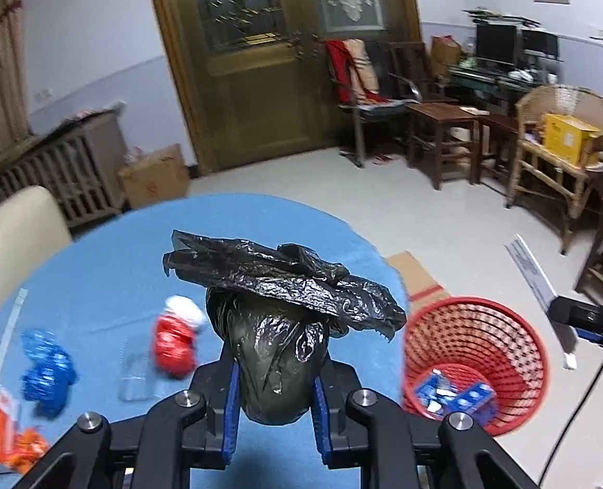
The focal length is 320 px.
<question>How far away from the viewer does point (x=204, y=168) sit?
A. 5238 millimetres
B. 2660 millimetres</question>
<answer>B</answer>
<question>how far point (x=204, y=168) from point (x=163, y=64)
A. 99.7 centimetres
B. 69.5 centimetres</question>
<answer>A</answer>
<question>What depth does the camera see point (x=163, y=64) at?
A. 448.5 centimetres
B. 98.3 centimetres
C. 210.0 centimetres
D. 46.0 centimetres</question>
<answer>C</answer>
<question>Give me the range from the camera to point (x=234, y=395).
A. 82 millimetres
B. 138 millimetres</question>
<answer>A</answer>
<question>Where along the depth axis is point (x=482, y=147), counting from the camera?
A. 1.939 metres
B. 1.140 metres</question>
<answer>A</answer>
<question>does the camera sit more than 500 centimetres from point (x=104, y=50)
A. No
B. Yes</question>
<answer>A</answer>
